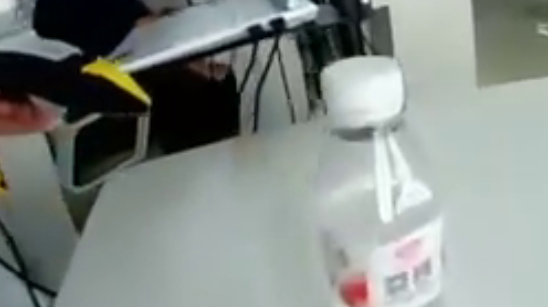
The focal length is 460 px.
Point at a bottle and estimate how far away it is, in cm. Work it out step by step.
Position in the image: (376, 206)
Endpoints: (319, 228), (439, 206)
Apparent span = √((439 − 319)² + (228 − 206)²) = 122 px
Physical span ≈ 5.3 cm
Distance = focal length × physical span / apparent span = 460 × 5.3 / 122 = 20.0 cm
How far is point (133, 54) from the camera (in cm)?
50.6
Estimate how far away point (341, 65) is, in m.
0.180
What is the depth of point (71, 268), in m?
0.408
